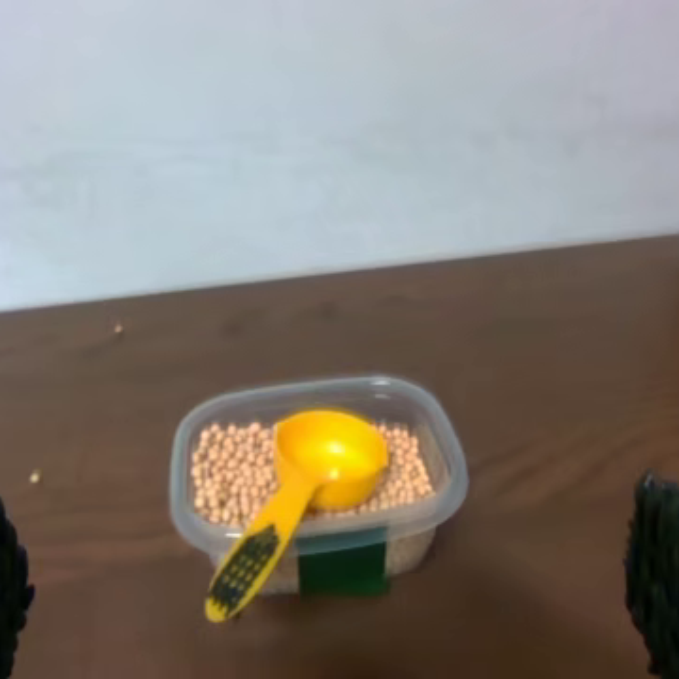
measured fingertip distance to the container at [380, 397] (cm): 29.3
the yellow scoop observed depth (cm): 35.8
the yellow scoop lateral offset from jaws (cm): right: 1.0
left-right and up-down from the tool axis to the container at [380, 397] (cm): right: 4.3; down: 12.3
